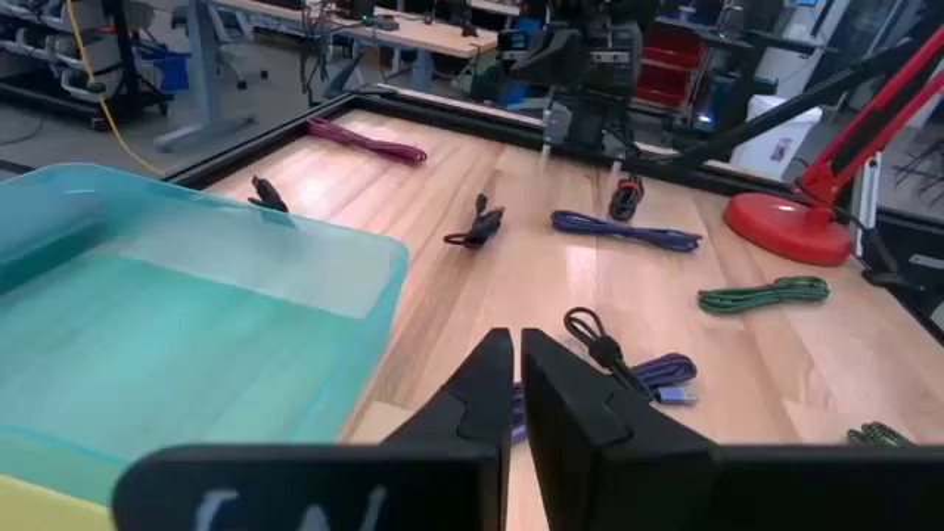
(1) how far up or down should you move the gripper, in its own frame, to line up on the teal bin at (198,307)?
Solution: Down by 3.2 in
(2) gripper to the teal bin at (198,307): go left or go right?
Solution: Left
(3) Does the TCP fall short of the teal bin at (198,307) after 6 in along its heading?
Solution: Yes
